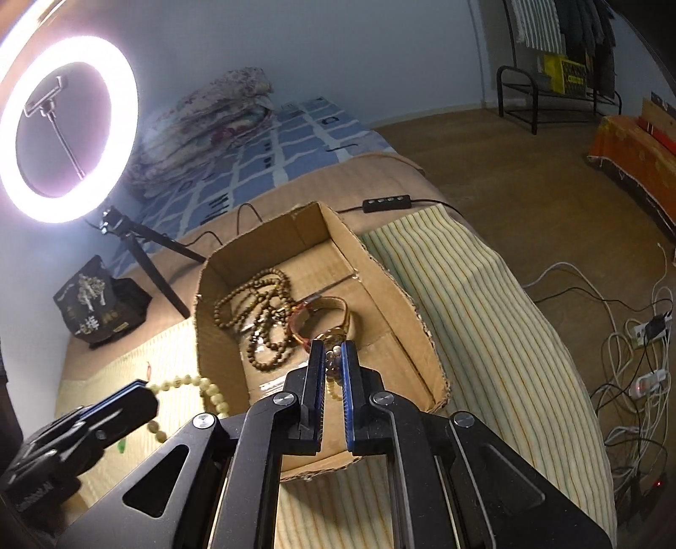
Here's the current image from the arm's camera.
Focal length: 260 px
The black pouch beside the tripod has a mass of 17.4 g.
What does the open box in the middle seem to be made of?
It seems to be made of corrugated cardboard.
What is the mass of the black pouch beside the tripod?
The black pouch has a mass of 17.4 g.
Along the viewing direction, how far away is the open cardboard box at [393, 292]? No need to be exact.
8 in
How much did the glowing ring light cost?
Can't tell from the photo.
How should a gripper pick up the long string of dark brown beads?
Gently, without yanking the string.
